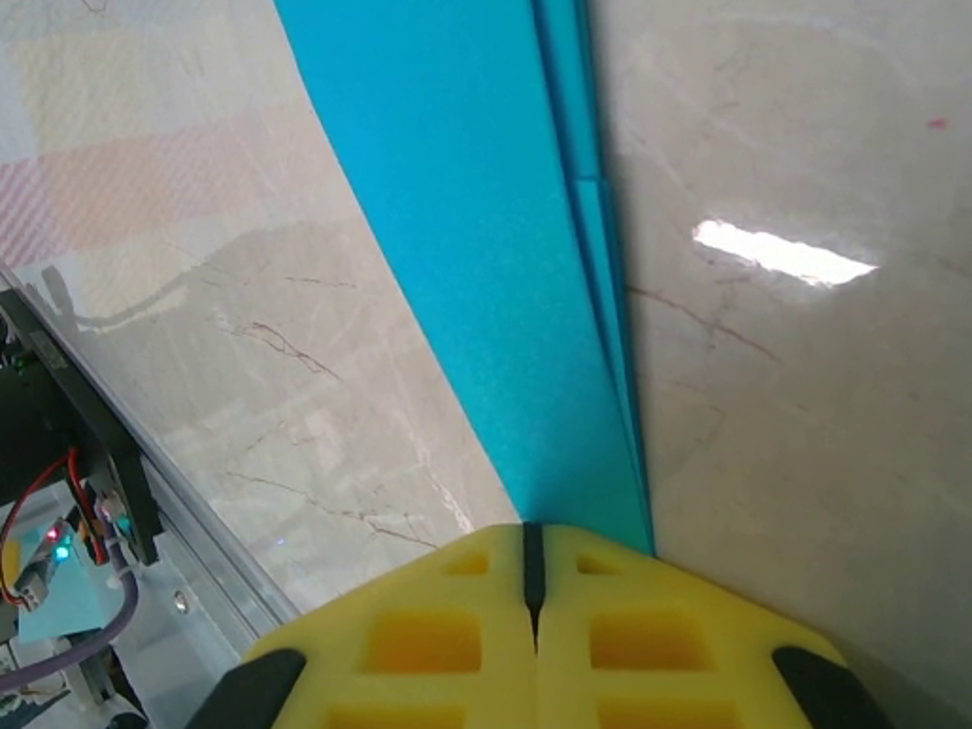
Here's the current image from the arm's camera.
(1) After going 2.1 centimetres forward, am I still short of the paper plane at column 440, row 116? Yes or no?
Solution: No.
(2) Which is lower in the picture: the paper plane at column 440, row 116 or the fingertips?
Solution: The fingertips are lower in the picture.
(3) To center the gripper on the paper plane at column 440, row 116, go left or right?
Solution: Left, that's it.
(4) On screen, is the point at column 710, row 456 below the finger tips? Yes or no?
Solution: No.
